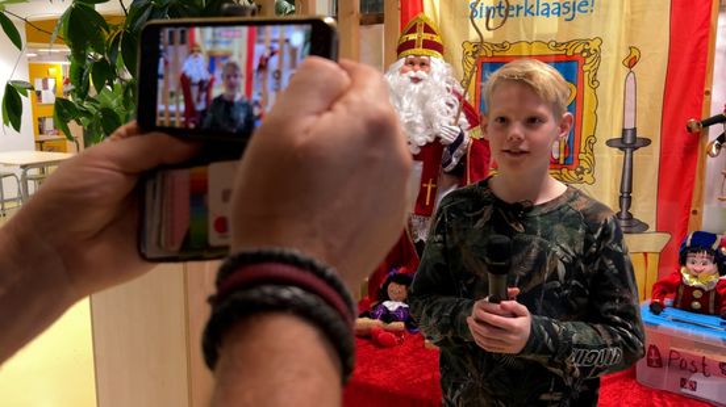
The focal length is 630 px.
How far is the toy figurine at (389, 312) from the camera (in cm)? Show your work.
Edge pixels: (392, 271), (392, 346)
Real span: about 29.3 cm
Apparent span = 346 - 271 = 75 px
Depth = focal length * real span / apparent span = 630 * 29.3 / 75 = 246.1 cm
